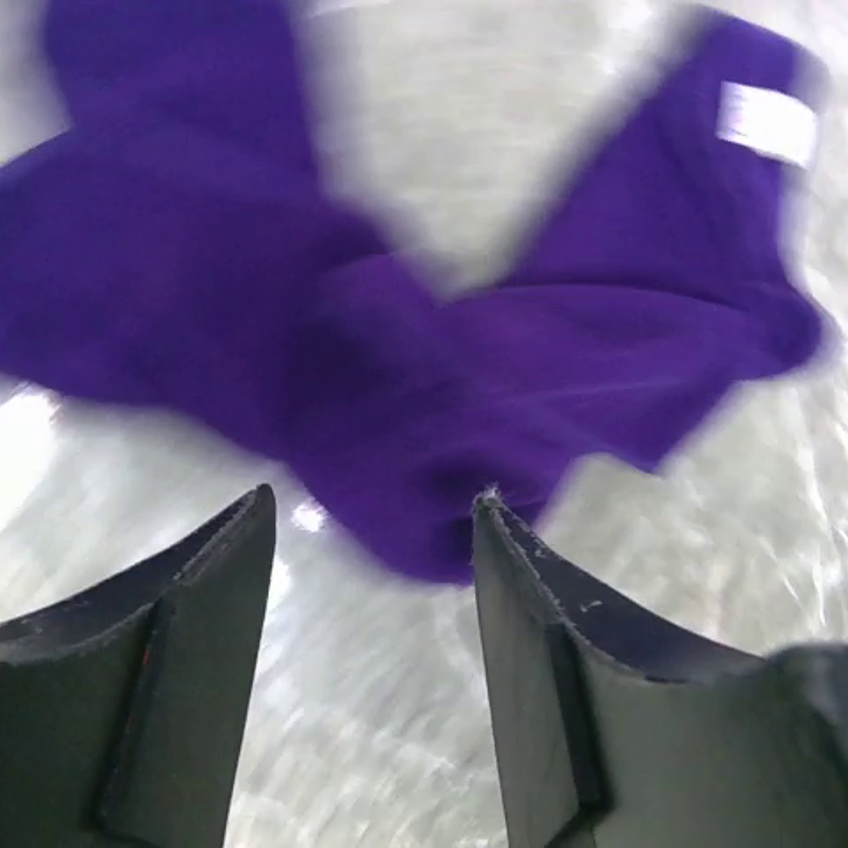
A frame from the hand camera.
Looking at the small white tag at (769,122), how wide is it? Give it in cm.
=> approx. 2.7 centimetres
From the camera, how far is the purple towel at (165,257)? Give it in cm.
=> approx. 23.7 centimetres
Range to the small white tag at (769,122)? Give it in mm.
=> approx. 306 millimetres
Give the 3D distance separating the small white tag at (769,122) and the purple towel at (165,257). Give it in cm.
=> approx. 26.7 centimetres
